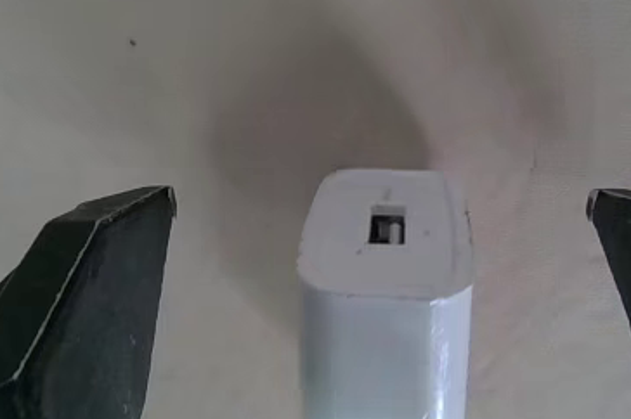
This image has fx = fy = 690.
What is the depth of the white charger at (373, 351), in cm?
8.7
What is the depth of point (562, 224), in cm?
11.4
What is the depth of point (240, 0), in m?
0.11
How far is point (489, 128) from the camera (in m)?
0.11
